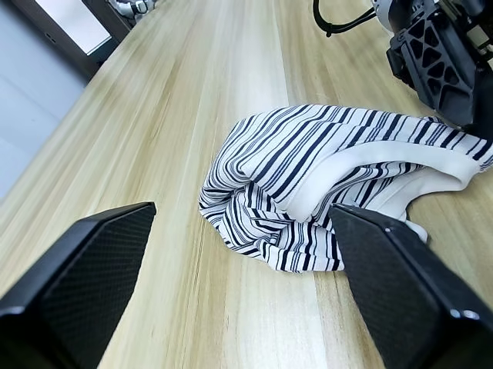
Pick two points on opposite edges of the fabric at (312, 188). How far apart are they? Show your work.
Real size ≈ 20.2 cm
Edges: (202, 188), (463, 188)
Size in the image = 463 - 202 = 261 px
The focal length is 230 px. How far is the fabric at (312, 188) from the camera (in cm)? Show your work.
Distance from the camera = focal length × real size / size in the image = 230 × 20.2 / 261 = 17.8 cm
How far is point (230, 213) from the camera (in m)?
0.214
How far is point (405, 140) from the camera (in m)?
0.167
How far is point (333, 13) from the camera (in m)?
0.398
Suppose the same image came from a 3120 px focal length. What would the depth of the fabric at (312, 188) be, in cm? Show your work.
Distance from the camera = focal length × real size / size in the image = 3120 × 20.2 / 261 = 241.5 cm
